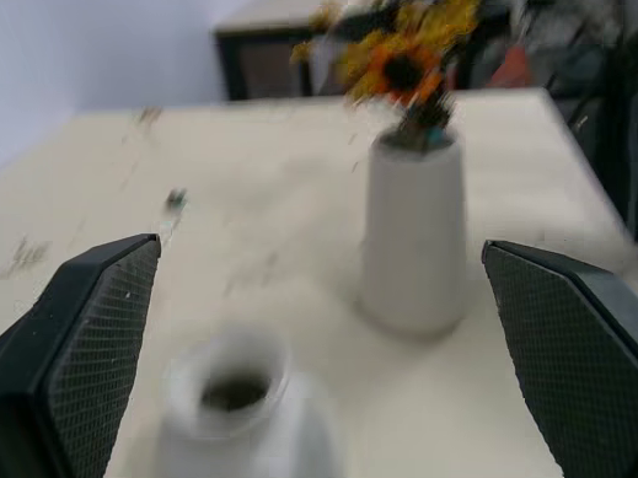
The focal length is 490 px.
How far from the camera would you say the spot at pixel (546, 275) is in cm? 8.3
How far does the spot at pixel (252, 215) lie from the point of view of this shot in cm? 49.2
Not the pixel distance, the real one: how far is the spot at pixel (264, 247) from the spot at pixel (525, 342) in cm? 36.5
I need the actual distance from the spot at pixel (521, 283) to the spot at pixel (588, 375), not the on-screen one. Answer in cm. 2.3
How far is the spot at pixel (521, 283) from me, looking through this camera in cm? 9.1
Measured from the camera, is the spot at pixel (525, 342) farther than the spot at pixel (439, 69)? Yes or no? No
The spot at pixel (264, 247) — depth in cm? 44.4
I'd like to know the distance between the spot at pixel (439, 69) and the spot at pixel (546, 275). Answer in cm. 18.7
